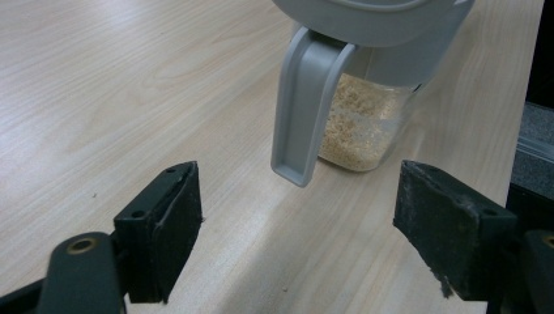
Q: Does a band rising from the image's bottom edge touch the jar before it touches the handle?
A: yes
Q: Would the NumPy slice img[:, img.shape[1] // 2:] include the jar?
A: yes
